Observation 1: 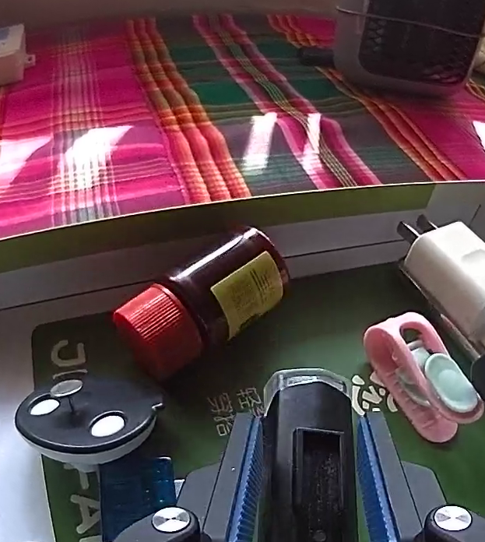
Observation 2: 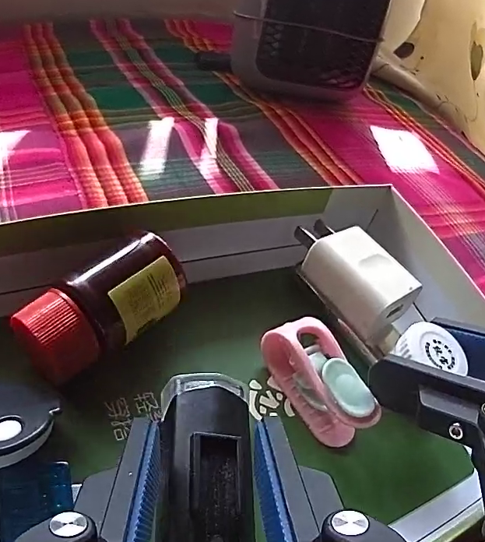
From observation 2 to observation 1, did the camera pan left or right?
left
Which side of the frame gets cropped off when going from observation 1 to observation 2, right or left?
left
